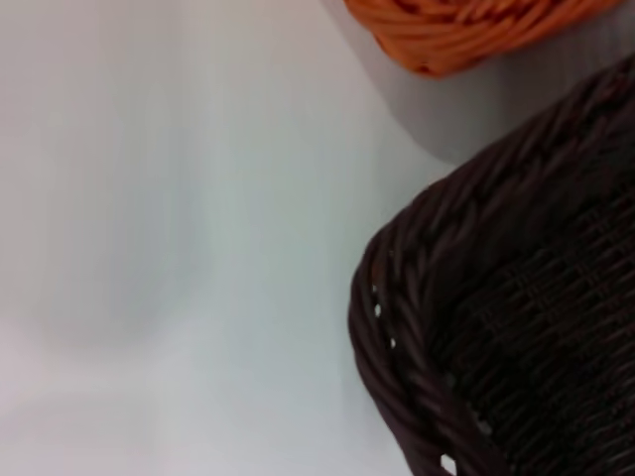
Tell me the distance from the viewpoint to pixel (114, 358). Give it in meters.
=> 0.236 m.
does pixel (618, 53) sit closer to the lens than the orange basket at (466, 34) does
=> No.
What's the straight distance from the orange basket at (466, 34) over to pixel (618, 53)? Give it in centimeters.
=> 13.7 cm.
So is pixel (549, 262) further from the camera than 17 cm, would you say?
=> Yes.
